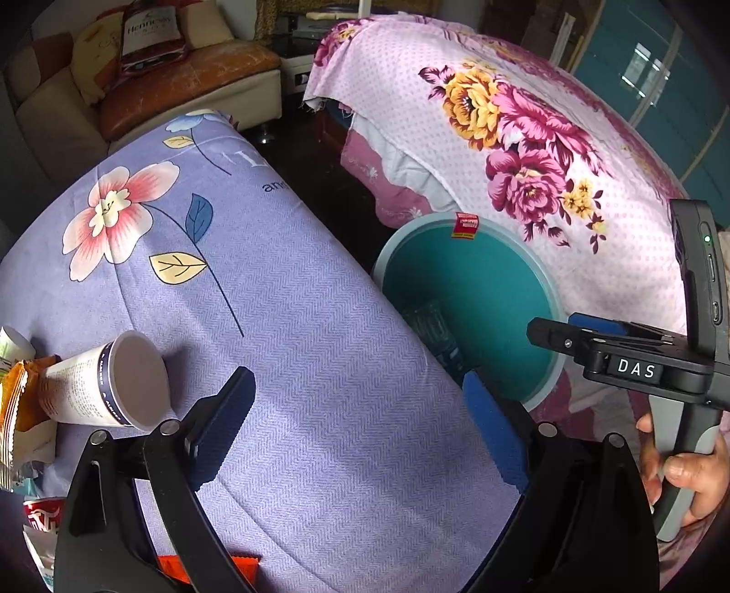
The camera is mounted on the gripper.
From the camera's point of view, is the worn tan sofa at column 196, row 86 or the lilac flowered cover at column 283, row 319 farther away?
worn tan sofa
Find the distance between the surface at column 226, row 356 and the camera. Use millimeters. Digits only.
159
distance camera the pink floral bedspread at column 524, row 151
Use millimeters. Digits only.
291
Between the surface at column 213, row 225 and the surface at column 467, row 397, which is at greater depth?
surface at column 213, row 225
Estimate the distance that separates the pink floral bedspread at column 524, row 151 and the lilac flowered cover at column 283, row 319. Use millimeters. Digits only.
364
